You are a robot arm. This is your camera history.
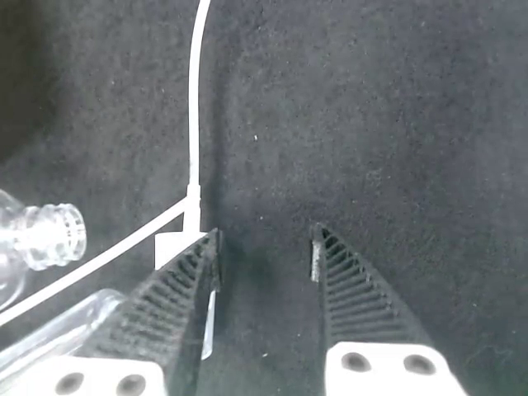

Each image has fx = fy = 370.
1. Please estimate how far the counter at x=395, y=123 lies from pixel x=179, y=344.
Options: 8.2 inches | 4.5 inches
4.5 inches
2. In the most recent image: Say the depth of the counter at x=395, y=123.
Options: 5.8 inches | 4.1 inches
5.8 inches
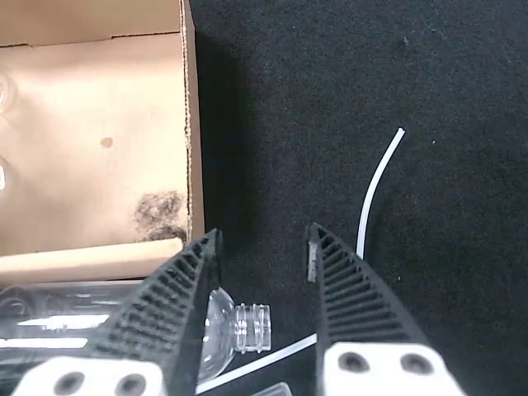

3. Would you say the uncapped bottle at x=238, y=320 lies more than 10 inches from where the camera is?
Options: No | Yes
No
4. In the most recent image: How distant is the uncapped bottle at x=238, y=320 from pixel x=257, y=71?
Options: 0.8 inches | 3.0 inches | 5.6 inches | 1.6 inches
5.6 inches
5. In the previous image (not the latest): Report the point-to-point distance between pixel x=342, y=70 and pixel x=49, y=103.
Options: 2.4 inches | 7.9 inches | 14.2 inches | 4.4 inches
4.4 inches
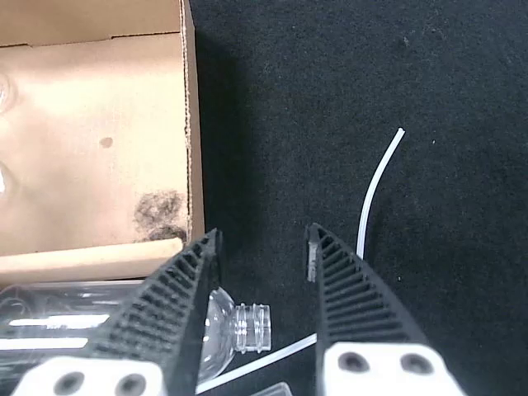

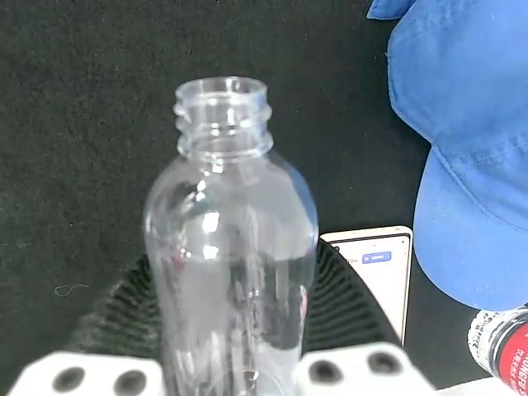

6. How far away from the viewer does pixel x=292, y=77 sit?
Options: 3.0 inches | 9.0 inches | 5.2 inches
9.0 inches
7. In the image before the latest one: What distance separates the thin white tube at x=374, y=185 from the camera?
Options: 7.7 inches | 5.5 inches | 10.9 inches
7.7 inches
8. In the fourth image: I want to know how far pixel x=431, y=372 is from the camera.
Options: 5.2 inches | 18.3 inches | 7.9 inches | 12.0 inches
12.0 inches
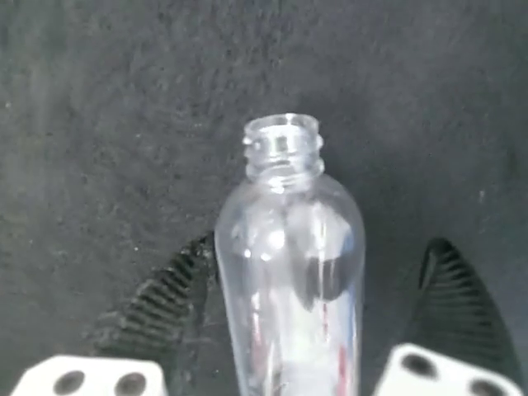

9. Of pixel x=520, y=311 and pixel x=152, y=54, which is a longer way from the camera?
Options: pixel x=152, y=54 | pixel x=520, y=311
pixel x=520, y=311
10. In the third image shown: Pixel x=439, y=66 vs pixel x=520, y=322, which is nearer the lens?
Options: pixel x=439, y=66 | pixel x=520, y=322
pixel x=520, y=322
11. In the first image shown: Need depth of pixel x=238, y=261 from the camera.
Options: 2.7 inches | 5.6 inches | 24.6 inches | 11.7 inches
5.6 inches
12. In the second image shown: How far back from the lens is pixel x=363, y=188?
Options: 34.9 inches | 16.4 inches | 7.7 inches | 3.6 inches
7.7 inches
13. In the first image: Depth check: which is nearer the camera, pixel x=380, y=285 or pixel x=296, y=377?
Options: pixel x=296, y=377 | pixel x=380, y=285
pixel x=380, y=285
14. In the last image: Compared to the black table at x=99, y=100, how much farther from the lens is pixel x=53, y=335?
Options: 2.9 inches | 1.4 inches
1.4 inches
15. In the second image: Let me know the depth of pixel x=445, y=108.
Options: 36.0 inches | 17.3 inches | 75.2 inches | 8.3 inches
8.3 inches
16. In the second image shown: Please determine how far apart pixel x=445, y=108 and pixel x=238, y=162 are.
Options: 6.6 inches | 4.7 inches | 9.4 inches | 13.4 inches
4.7 inches
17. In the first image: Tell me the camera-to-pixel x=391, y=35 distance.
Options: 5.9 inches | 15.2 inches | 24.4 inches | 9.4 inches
5.9 inches
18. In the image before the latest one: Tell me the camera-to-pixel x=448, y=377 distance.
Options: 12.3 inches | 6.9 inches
12.3 inches
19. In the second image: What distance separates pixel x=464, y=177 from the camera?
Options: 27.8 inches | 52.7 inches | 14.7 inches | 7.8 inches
7.8 inches
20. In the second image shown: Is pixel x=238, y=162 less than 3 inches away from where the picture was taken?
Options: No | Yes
No
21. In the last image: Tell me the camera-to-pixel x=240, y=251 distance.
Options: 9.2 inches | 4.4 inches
4.4 inches
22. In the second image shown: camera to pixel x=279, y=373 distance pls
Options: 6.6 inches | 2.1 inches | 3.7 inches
6.6 inches
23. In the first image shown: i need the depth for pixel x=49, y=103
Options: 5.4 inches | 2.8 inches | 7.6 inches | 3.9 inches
5.4 inches
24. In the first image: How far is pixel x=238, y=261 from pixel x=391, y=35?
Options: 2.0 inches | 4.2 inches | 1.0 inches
4.2 inches
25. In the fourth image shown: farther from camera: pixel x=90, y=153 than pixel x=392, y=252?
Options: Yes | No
No
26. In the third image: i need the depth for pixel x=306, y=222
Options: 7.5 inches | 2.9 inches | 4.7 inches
7.5 inches
